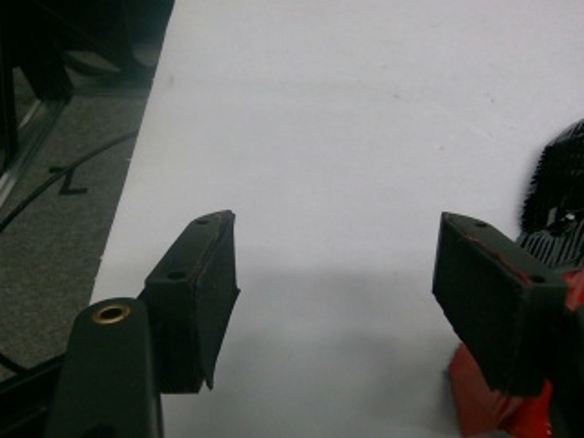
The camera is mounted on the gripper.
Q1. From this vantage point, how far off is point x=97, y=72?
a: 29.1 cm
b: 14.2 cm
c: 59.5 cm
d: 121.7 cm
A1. d

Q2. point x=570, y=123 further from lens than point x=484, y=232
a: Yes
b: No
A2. a

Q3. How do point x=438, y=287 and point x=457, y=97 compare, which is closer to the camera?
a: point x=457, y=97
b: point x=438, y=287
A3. b

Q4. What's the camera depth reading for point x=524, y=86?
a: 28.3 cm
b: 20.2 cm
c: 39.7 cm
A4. b

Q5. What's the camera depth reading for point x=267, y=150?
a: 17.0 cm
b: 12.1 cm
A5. a

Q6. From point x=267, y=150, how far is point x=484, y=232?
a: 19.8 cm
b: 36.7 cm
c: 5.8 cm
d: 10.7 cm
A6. d

